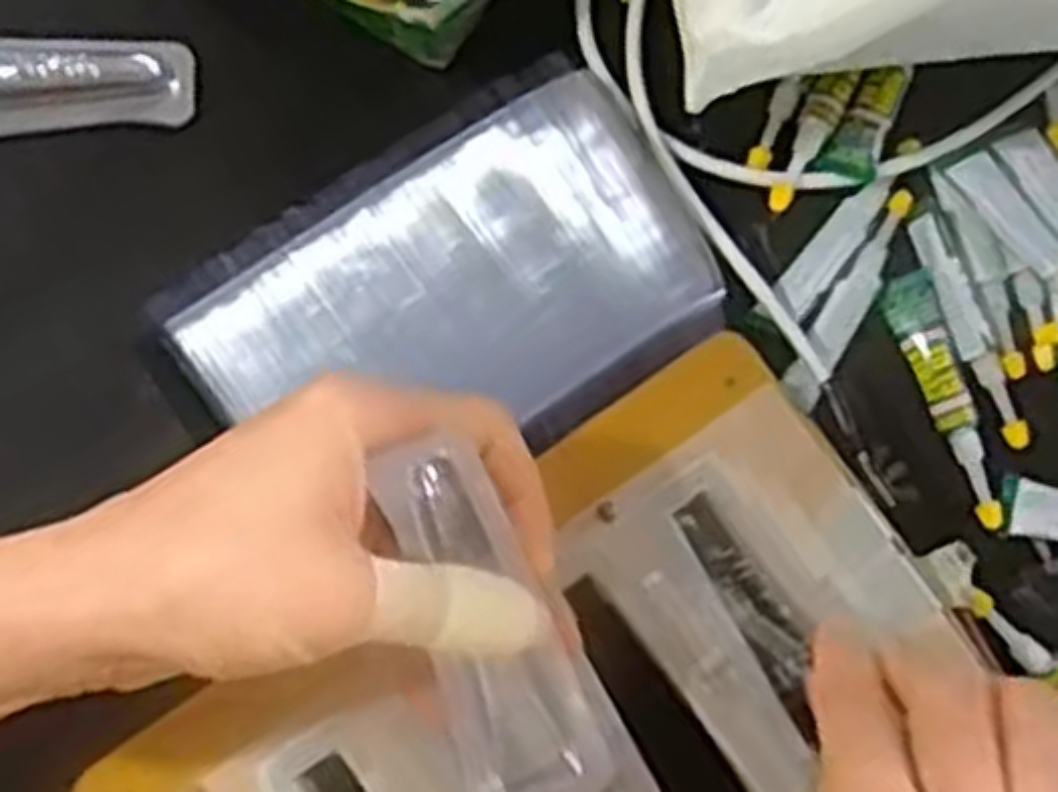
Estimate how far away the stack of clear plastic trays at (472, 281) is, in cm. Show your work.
Opposite edges: (219, 425), (655, 154)
Physical span ≈ 15.8 cm
Span in pixels = √((655 - 219)² + (425 - 154)²) = 513 px
Focal length ≈ 1430 px
Depth = focal length × physical span / span in pixels = 1430 × 15.8 / 513 = 44.0 cm
